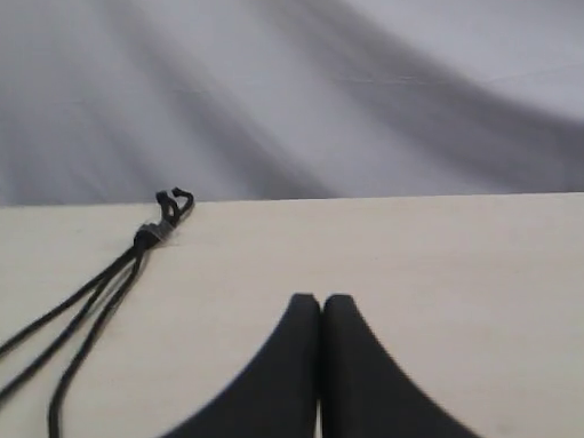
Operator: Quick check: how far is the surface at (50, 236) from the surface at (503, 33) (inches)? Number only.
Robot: 27.7
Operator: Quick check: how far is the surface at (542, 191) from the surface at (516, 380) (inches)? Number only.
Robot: 24.7
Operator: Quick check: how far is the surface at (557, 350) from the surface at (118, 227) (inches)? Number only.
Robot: 20.2
